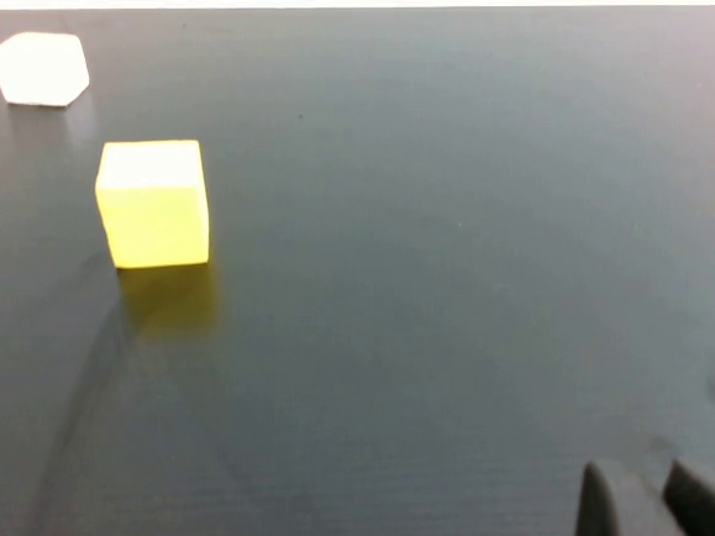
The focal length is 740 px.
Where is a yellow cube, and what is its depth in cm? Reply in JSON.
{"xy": [152, 204], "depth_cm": 24.5}
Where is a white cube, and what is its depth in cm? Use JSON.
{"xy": [41, 68], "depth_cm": 34.4}
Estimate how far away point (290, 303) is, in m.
0.246
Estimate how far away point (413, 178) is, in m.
0.306
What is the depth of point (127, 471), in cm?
19.5
